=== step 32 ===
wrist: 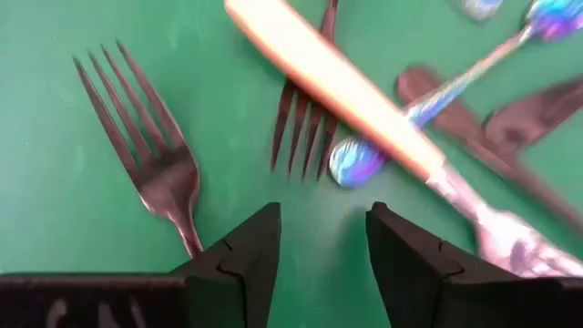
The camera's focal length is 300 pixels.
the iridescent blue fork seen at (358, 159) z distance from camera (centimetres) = 12
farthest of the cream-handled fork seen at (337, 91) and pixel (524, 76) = pixel (524, 76)
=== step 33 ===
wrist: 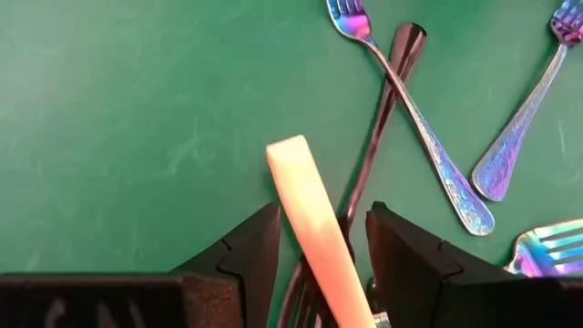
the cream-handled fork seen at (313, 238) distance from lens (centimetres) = 12
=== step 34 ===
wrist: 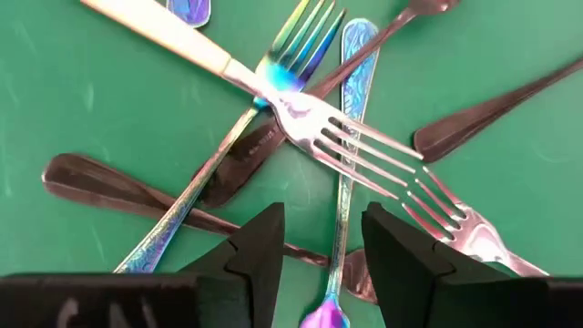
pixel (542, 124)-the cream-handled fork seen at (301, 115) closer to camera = cream-handled fork seen at (301, 115)
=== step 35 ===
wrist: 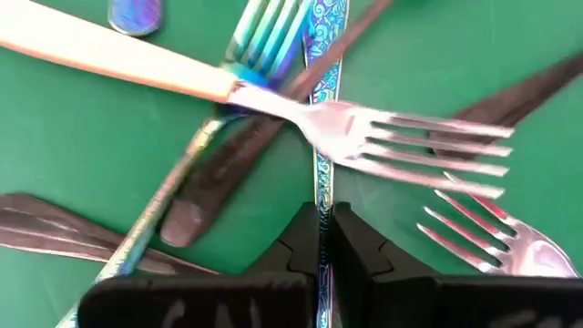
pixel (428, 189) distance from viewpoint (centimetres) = 11
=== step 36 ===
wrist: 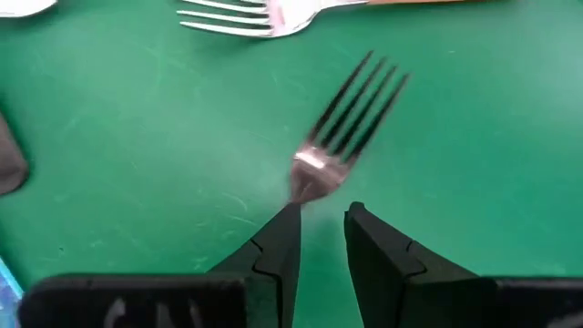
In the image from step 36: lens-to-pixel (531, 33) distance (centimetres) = 17
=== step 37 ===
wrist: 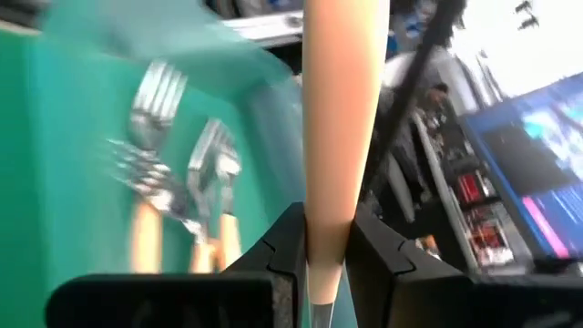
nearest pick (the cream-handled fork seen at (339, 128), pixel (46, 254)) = cream-handled fork seen at (339, 128)
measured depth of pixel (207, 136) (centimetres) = 24
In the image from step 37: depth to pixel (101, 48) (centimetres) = 18
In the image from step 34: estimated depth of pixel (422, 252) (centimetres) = 7
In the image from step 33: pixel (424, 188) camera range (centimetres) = 15
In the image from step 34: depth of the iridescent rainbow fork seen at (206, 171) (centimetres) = 14
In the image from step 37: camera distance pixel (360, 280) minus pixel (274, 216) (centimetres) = -20
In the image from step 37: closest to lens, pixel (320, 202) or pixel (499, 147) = pixel (320, 202)
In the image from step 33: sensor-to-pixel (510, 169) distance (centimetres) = 17
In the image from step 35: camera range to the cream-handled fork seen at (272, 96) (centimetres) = 10
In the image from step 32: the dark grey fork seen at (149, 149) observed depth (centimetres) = 12
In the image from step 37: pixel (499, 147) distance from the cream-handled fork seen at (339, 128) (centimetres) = 98
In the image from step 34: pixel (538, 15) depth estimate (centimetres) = 17
